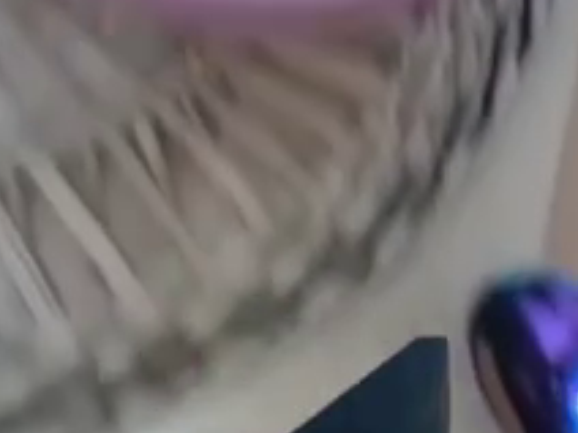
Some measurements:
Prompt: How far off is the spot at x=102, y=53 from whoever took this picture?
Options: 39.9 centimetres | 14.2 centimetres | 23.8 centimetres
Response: 23.8 centimetres

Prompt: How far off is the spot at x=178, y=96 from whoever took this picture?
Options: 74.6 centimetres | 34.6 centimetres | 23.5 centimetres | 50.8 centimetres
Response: 23.5 centimetres

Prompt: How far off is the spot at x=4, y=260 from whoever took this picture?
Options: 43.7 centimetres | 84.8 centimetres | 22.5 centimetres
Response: 22.5 centimetres

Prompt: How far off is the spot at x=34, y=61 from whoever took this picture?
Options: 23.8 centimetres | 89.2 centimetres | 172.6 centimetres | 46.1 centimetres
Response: 23.8 centimetres

